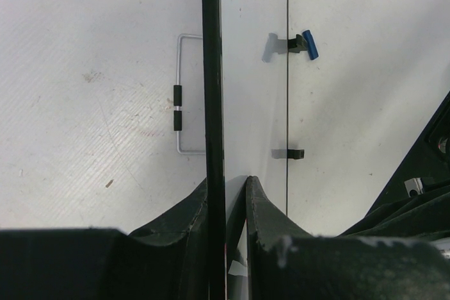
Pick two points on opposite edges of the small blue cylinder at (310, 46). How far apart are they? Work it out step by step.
True span ≈ 4.0 cm
Opposite edges: (305, 31), (315, 58)
Apparent span = √((315 − 305)² + (58 − 31)²) = 29 px
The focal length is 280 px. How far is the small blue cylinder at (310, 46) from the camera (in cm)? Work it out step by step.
Depth = focal length × true span / apparent span = 280 × 4.0 / 29 = 38.6 cm
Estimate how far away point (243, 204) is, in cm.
12.7
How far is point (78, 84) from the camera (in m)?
0.322
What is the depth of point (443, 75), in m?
0.482
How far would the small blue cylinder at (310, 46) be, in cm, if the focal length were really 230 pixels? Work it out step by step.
Depth = focal length × true span / apparent span = 230 × 4.0 / 29 = 31.7 cm
